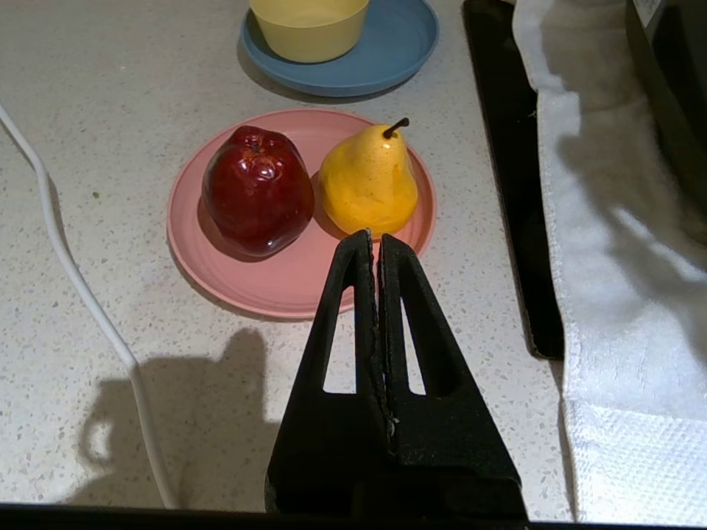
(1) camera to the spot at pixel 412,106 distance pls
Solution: From the lens, the spot at pixel 412,106 is about 48cm away.
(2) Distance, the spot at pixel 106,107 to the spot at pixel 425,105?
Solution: The real-world distance between the spot at pixel 106,107 and the spot at pixel 425,105 is approximately 31cm.
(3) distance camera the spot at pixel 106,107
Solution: The spot at pixel 106,107 lies at roughly 46cm from the camera.
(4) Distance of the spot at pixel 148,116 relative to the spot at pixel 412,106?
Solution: The spot at pixel 148,116 lies at a distance from the spot at pixel 412,106 of about 26cm.
